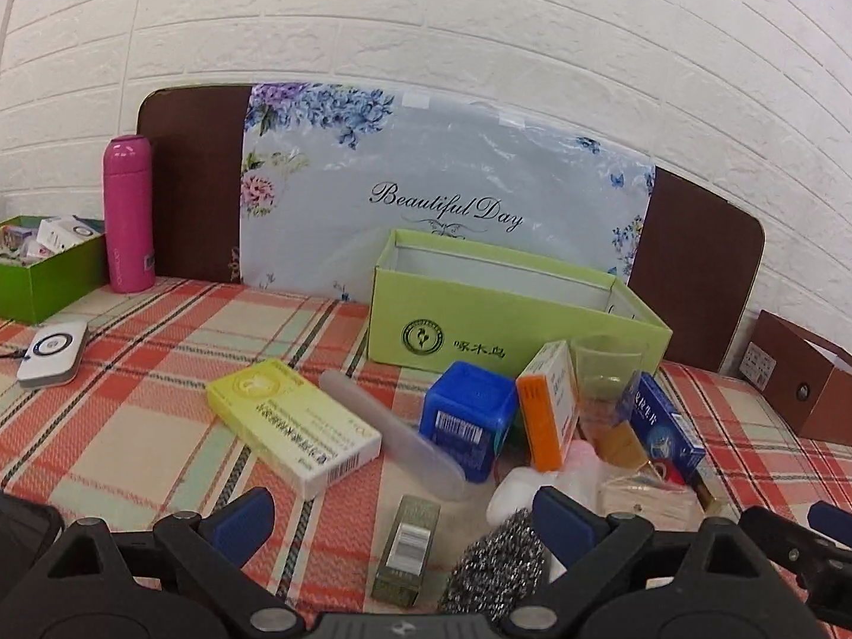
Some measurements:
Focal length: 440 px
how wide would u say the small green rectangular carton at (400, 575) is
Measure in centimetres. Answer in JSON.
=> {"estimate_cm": 2.3}
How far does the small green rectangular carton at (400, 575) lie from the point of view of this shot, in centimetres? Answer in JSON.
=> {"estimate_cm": 19.8}
